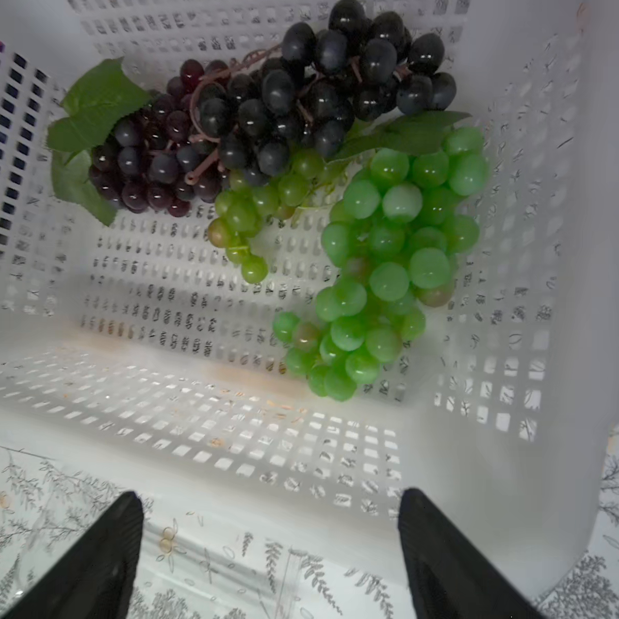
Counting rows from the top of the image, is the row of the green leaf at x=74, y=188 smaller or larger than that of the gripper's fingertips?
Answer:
Smaller.
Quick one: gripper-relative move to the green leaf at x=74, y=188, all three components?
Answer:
Left: 14.7 cm, up: 4.9 cm and forward: 21.0 cm.
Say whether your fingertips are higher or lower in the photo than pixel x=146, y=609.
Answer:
Higher.
